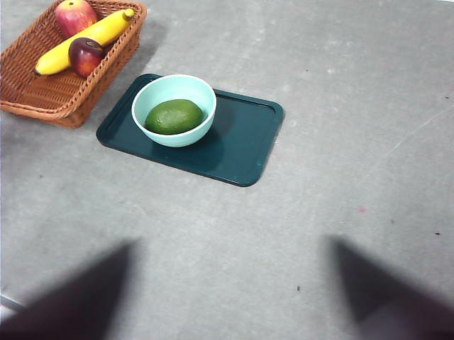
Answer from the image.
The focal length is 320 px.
Let me know the length of the avocado. In inches, please. Round it. Answer: 3 inches.
Say how far the dark tray near (x=241, y=146) is from the pale teal bowl near (x=206, y=98). In inches, please. Round it. Answer: 3 inches.
